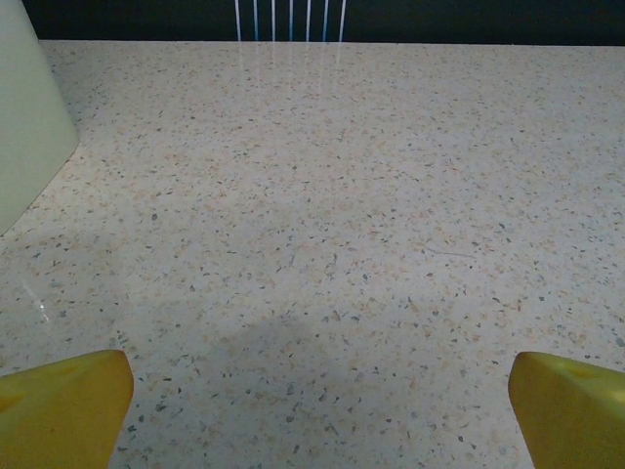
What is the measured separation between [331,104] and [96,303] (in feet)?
0.755

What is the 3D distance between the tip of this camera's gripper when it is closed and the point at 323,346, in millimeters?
85

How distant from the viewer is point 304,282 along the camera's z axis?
0.652 feet

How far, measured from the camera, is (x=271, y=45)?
385 millimetres

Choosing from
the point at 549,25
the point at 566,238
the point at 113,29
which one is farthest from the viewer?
the point at 549,25

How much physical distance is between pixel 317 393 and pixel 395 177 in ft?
0.508

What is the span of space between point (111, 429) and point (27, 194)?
7.42 inches

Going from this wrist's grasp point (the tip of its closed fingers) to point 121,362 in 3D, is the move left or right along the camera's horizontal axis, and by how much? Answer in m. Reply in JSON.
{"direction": "left", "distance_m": 0.047}

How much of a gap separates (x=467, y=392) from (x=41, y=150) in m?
0.265

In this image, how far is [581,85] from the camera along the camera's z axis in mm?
371

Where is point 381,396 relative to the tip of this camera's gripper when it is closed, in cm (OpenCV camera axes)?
(2.8, 3.5, 7.0)

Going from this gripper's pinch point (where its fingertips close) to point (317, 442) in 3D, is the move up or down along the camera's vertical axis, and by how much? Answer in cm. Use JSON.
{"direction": "down", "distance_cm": 4.8}

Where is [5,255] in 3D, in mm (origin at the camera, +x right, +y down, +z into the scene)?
(-162, 11, 198)

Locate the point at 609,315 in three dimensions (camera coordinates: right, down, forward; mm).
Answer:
(156, 42, 197)

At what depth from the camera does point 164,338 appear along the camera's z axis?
17.4 centimetres

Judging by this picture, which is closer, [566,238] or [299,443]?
[299,443]

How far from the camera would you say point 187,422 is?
151mm

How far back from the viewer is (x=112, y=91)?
31.0 cm

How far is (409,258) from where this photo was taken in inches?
8.42

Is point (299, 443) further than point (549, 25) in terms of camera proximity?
No

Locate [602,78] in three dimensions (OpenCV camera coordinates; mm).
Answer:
(296, -158, 384)

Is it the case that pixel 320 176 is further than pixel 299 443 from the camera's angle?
Yes

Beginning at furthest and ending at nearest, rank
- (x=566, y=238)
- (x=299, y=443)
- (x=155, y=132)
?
(x=155, y=132) > (x=566, y=238) > (x=299, y=443)

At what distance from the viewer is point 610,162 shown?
0.287 metres

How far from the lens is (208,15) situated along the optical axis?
38.7cm

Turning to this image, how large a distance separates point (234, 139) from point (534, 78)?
307 mm

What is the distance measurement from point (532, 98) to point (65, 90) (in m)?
0.406
